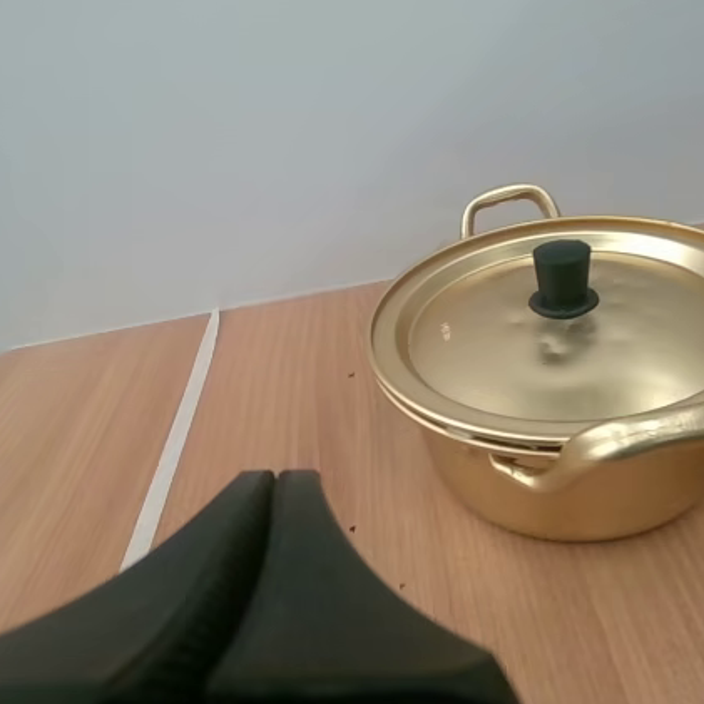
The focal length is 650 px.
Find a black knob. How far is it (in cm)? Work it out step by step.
Position in the image: (562, 278)
Edges: (563, 239), (563, 318)
Apparent size = 318 - 239 = 79 px
Physical size: about 3.2 cm
Depth = focal length * physical size / apparent size = 650 * 3.2 / 79 = 26.3 cm
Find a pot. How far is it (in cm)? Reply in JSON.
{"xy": [581, 393], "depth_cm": 23.3}
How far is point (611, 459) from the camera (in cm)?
18.6
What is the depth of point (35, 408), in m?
0.441
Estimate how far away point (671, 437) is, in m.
0.182
